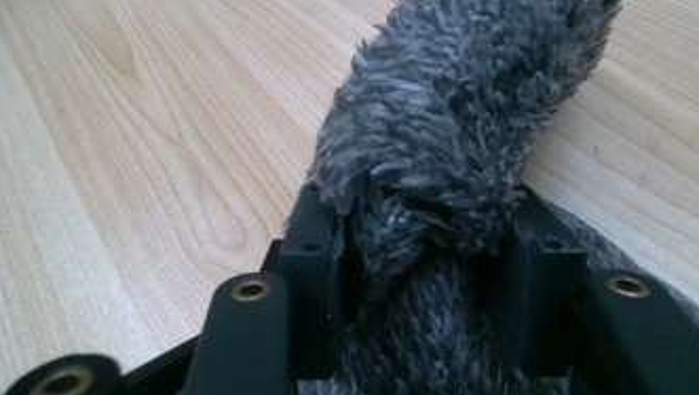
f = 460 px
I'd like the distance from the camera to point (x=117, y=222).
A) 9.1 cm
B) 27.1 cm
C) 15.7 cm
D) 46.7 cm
C) 15.7 cm
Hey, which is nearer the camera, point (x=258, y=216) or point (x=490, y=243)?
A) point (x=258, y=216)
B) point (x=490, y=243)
B) point (x=490, y=243)
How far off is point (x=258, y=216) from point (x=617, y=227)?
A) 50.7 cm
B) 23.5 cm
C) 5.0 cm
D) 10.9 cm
D) 10.9 cm
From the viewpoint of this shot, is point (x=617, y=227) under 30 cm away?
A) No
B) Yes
B) Yes
